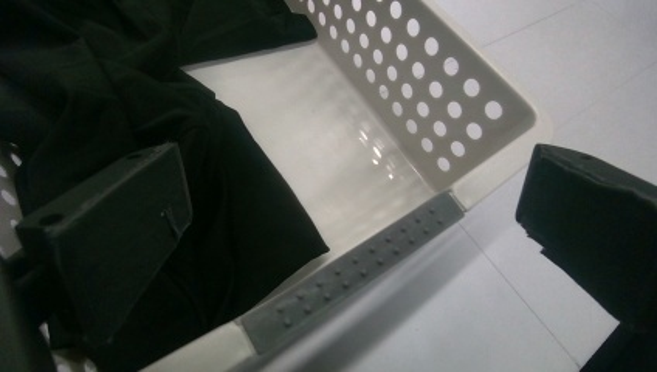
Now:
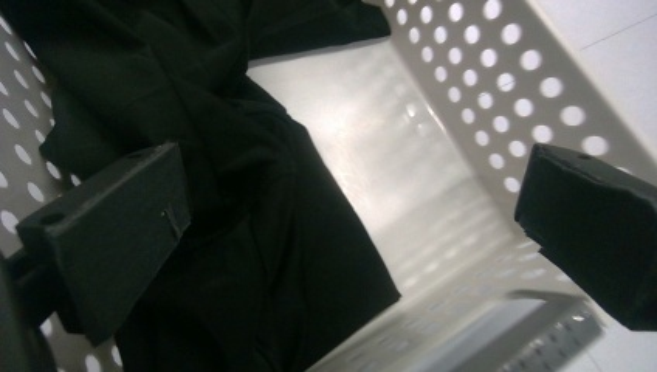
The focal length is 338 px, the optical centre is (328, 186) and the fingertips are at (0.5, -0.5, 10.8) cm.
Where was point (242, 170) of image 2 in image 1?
[160, 127]
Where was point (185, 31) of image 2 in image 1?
[122, 33]
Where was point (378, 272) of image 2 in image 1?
[308, 231]
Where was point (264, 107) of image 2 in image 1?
[191, 86]
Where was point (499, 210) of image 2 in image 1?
[423, 174]
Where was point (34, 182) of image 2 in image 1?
out of view
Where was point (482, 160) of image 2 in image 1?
[410, 139]
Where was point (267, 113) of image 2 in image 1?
[193, 90]
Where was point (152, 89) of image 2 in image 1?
[78, 62]
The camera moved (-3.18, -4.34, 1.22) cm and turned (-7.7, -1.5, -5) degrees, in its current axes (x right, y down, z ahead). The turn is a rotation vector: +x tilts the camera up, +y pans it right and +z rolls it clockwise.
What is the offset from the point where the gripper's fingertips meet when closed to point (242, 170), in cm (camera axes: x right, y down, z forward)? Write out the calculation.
Match in image 1: (160, 127)
Lens distortion: small
With the camera's turn undone = (160, 127) rotated by (7.7, 1.5, 5) degrees = (173, 65)
Parallax in y = 65 - 170 = -105 px
Pixels from centre = 65 - 186 = -121 px
Depth = (focal length * move down - pixels from centre * move ahead) / parallax = (338 * (-4.34) - (-121) * 1.22) / (-105) = (-1466.92 - (-147.62)) / (-105) = -1319.3 / (-105) = 12.6 cm
Right of the camera = (x - centre x) * depth / focal length = (242 - 328) * 12.6 / 338 = -3.2 cm
Down from the camera = (y - centre y) * depth / focal length = (170 - 186) * 12.6 / 338 = -0.6 cm
Offset = (right, down, depth) - fingertips = (-3.2, -0.6, 12.6) - (0.5, -0.5, 10.8) = (-3.7, -0.1, 1.8) cm
Between the fingers? no
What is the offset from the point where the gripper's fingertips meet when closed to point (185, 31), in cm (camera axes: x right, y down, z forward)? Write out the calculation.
Match in image 1: (122, 33)
Lens distortion: small
With the camera's turn undone = (122, 33) rotated by (7.7, 1.5, 5) degrees = (135, -41)
Parallax in y = -41 - 31 = -72 px
Pixels from centre = -41 - 186 = -227 px
Depth = (focal length * move down - pixels from centre * move ahead) / parallax = (338 * (-4.34) - (-227) * 1.22) / (-72) = (-1466.92 - (-276.94)) / (-72) = -1189.98 / (-72) = 16.5 cm
Right of the camera = (x - centre x) * depth / focal length = (185 - 328) * 16.5 / 338 = -7.0 cm
Down from the camera = (y - centre y) * depth / focal length = (31 - 186) * 16.5 / 338 = -7.6 cm
Offset = (right, down, depth) - fingertips = (-7.0, -7.6, 16.5) - (0.5, -0.5, 10.8) = (-7.5, -7.1, 5.7) cm
Between the fingers? no
